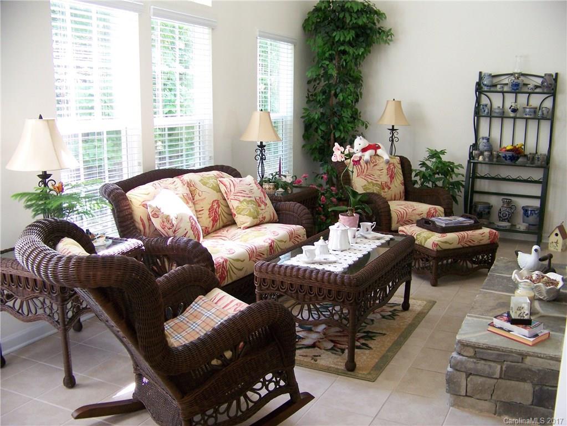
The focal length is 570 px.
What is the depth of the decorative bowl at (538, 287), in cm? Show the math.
Edge pixels: (512, 279), (564, 283)
Actual size ≈ 30.4 cm
Size in the image = √((564 - 512)² + (283 - 279)²) = 52 px
Distance = focal length × actual size / size in the image = 570 × 30.4 / 52 = 333.2 cm
